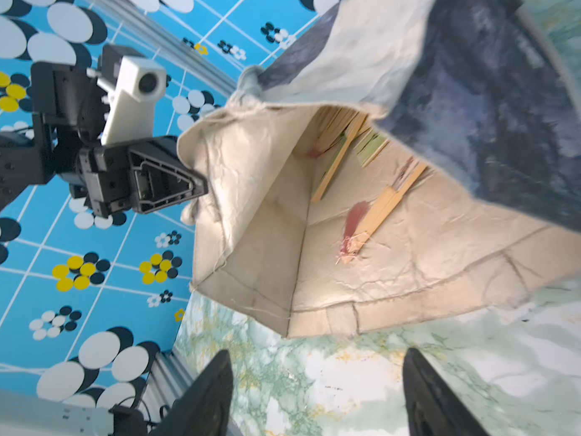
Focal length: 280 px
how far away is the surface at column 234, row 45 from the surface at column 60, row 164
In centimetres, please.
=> It comes to 55.7 cm.
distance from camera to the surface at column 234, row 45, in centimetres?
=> 70.7 cm, roughly.
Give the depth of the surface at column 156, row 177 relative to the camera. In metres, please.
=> About 0.280 m from the camera.
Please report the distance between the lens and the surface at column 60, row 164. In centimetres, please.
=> It's 29.1 cm away.
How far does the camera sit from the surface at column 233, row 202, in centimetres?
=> It's roughly 26.1 cm from the lens.
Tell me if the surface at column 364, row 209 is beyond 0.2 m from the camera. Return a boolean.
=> true
